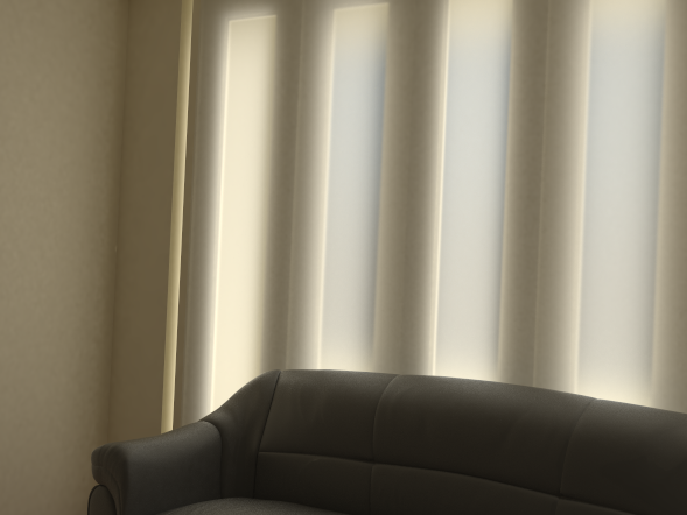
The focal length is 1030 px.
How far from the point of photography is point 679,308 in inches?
141

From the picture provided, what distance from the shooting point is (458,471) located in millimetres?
3523

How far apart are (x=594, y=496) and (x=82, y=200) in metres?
2.71

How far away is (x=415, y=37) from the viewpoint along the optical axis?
13.5 ft

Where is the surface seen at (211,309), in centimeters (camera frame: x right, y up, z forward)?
(-60, -23, 465)

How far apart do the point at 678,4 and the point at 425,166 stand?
42.4 inches

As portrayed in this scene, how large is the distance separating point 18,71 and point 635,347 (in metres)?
2.79

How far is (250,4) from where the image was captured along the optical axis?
4573 millimetres

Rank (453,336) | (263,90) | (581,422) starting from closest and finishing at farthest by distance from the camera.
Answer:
(581,422)
(453,336)
(263,90)

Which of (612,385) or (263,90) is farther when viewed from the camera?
(263,90)

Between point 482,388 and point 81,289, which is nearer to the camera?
point 482,388

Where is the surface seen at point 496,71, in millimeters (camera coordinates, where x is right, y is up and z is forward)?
(573, 702, 3940)

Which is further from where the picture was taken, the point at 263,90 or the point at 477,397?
the point at 263,90

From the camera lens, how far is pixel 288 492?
385 centimetres

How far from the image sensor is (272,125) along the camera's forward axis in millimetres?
4491

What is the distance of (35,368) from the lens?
4600 millimetres

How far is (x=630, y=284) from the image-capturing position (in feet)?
12.0

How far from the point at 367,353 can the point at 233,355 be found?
69 centimetres

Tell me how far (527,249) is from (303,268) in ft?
3.27

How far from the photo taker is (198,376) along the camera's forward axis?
4681 millimetres

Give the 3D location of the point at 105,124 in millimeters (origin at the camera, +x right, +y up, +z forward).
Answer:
(-1147, 644, 4905)

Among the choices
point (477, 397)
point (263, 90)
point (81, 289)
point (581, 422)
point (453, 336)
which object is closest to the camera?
point (581, 422)

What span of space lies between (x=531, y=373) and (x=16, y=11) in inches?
105
